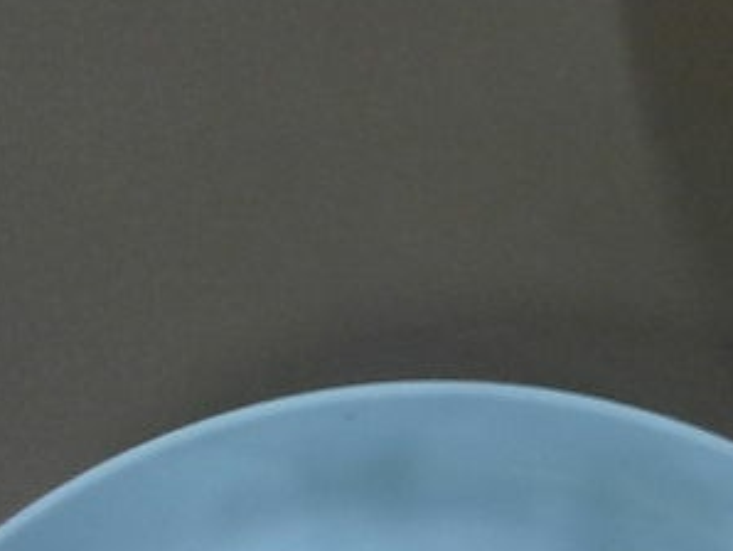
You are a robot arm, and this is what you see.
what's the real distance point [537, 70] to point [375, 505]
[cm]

I get 6.9cm.

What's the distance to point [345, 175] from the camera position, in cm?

About 17.1cm from the camera.

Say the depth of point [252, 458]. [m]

It's 0.152m away.

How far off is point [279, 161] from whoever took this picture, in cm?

The camera is 17.2cm from point [279, 161].

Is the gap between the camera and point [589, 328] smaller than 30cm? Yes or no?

Yes

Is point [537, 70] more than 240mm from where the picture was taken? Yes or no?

No

